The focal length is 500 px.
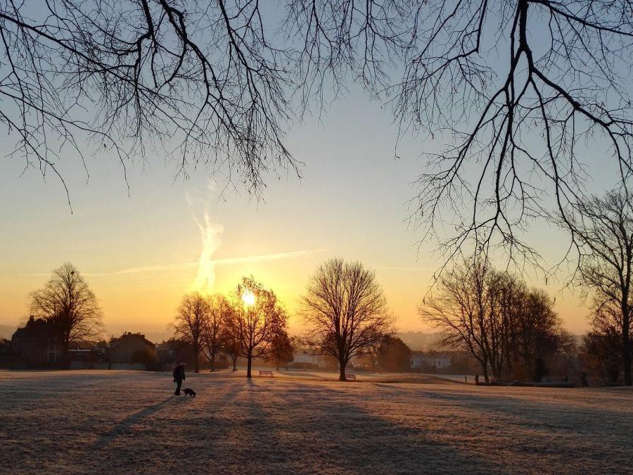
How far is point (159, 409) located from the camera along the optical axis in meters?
15.8

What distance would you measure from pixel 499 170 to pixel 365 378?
66758 millimetres

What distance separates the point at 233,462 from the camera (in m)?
9.48

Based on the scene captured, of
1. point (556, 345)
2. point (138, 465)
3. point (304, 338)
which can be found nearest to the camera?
point (138, 465)

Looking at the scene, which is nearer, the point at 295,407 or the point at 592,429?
the point at 592,429

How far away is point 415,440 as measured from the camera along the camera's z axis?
1175 cm

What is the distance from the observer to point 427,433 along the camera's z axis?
41.2 feet

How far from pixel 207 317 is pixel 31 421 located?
6628 cm

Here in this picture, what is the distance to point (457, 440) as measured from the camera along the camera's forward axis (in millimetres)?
11871

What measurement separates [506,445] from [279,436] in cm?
523

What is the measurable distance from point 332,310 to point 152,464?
144 feet

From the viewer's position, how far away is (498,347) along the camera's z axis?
191 feet

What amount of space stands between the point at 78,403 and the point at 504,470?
13.3 meters

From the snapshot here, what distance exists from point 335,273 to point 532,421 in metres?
39.6

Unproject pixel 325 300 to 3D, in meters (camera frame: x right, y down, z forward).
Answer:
(0.90, 6.69, 52.99)

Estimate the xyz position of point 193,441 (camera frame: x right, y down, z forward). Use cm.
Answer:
(-277, 460, 1113)

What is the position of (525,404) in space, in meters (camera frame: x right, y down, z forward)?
(8.54, 6.85, 20.71)

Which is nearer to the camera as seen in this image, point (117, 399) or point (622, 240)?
point (622, 240)

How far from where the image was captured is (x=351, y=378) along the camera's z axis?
213 ft

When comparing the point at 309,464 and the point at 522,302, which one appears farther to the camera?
the point at 522,302

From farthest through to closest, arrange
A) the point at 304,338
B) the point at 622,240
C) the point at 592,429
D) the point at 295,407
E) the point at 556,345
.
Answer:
the point at 556,345, the point at 304,338, the point at 295,407, the point at 592,429, the point at 622,240

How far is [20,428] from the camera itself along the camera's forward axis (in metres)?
11.7

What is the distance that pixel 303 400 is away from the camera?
2032 centimetres
